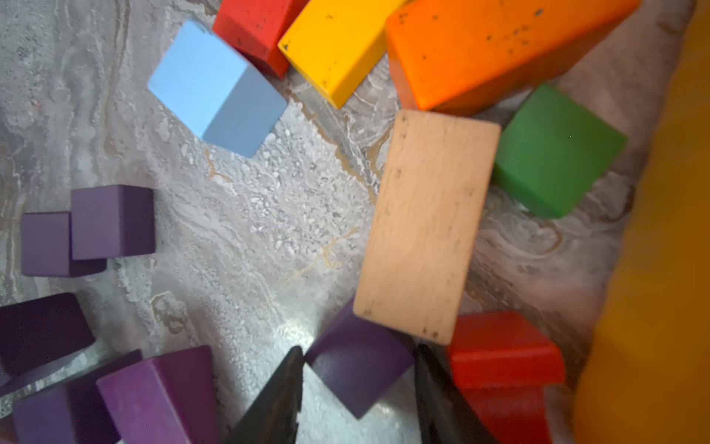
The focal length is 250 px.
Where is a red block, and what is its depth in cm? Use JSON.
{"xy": [252, 23], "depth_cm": 9.8}
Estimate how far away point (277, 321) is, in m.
0.111
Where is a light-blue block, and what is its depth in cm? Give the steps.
Position in the image: (205, 82)
Endpoints: (187, 127), (244, 58)
Span in the image = sqrt((244 - 187)^2 + (127 - 58)^2) = 89 px
Physical span ≈ 3.0 cm
Distance from the camera = focal length * physical span / span in the image = 250 * 3.0 / 89 = 8.4 cm
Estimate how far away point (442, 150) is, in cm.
7.0
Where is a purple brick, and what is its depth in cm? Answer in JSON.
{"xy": [112, 211], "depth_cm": 10.9}
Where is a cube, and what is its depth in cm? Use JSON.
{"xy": [558, 148], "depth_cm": 7.8}
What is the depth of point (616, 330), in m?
0.072
